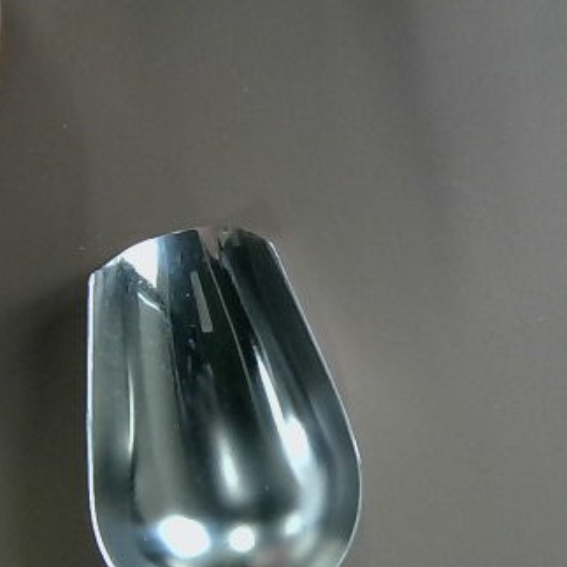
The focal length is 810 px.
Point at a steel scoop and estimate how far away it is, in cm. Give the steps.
Pixel: (222, 450)
Edge pixels: (90, 497), (360, 497)
Span in the image = 360 - 90 = 270 px
Real span ~ 9.9 cm
Depth = focal length * real span / span in the image = 810 * 9.9 / 270 = 29.7 cm
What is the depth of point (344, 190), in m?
0.327
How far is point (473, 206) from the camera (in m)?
0.330
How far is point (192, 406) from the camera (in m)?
0.308
